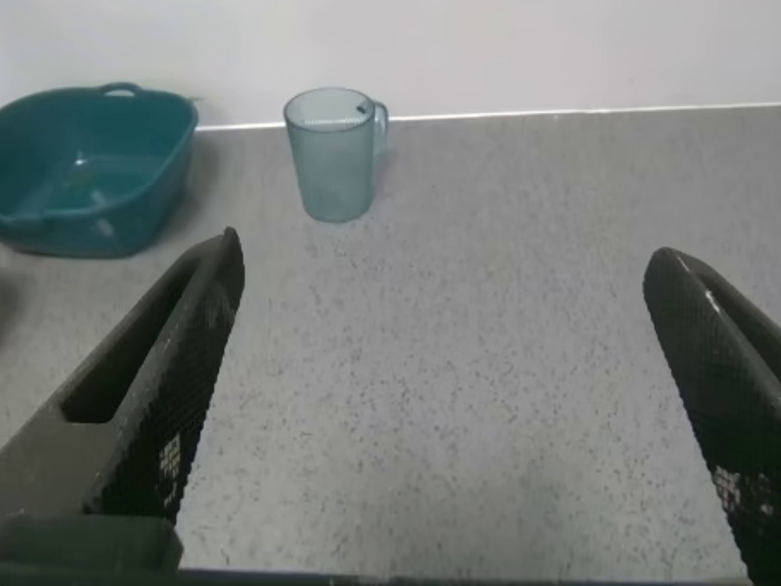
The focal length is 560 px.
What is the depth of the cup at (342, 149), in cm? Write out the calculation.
Physical span ~ 13.0 cm
Edges: (330, 87), (356, 218)
Span in the image = sqrt((356 - 330)**2 + (218 - 87)**2) = 134 px
Distance = focal length * physical span / span in the image = 560 * 13.0 / 134 = 54.3 cm
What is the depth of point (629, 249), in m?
0.536
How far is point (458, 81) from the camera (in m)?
0.683
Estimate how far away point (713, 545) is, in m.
0.342
